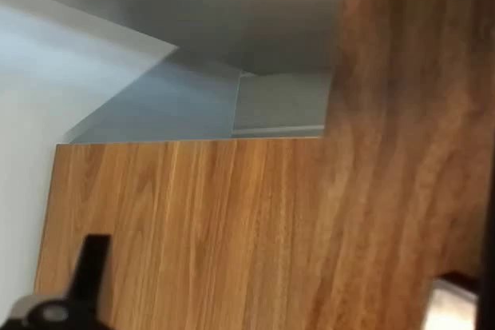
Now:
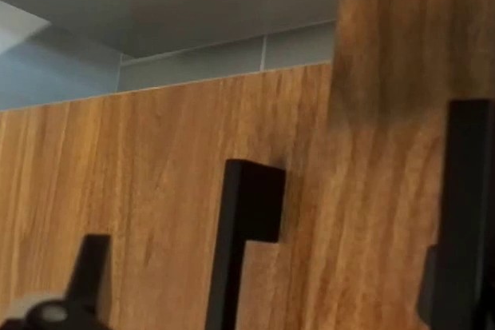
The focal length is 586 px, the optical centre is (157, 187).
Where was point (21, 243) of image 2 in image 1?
[197, 247]
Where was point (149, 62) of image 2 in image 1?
[270, 76]
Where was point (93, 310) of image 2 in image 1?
on the gripper
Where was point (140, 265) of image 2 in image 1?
[303, 271]
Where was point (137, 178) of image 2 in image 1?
[300, 205]
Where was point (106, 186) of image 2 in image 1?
[272, 209]
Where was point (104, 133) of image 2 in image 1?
[270, 167]
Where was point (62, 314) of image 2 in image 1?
on the gripper
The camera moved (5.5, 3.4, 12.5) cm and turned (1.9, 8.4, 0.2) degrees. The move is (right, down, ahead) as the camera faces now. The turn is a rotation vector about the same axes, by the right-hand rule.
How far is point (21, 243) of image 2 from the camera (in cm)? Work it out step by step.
In image 1: (197, 247)
Lens distortion: small
Without the rotation = (197, 247) rotated by (-1.9, -8.4, -0.2) degrees = (111, 267)
Parallax in x = 111 - 21 = 90 px
Pixels from centre = 111 - 157 = -46 px
Depth = (focal length * move right - pixels from centre * move ahead) / parallax = (586 * 5.5 - (-46) * 12.5) / 90 = (3223 - (-575)) / 90 = 3798 / 90 = 42.2 cm
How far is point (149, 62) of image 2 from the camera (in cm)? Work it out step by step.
In image 1: (270, 76)
Lens distortion: small
Without the rotation = (270, 76) rotated by (-1.9, -8.4, -0.2) degrees = (182, 98)
Parallax in y = 98 - 62 = 36 px
Pixels from centre = 98 - 187 = -89 px
Depth = (focal length * move down - pixels from centre * move ahead) / parallax = (586 * 3.4 - (-89) * 12.5) / 36 = (1992.4 - (-1112.5)) / 36 = 3104.9 / 36 = 86.2 cm
